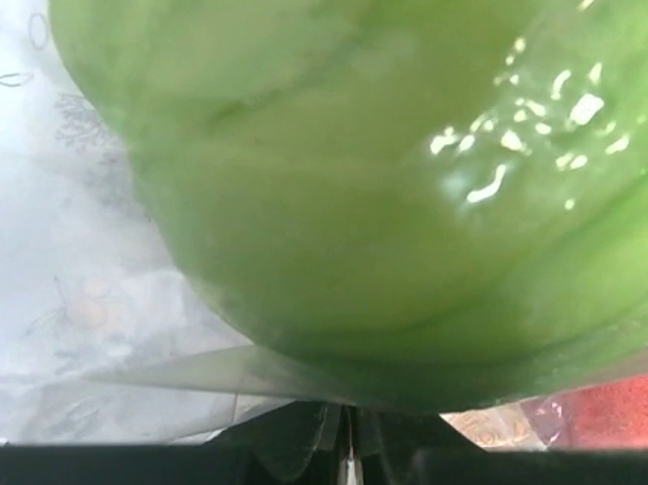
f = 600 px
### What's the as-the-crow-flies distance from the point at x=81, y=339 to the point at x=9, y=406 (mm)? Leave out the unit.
37

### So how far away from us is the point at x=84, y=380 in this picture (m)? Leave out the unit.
0.180

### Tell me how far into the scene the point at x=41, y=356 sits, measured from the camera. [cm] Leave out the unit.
17.3

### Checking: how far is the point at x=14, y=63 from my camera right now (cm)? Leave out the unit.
12.9

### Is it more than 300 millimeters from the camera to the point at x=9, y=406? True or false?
False.

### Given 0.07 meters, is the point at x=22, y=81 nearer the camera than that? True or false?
False.

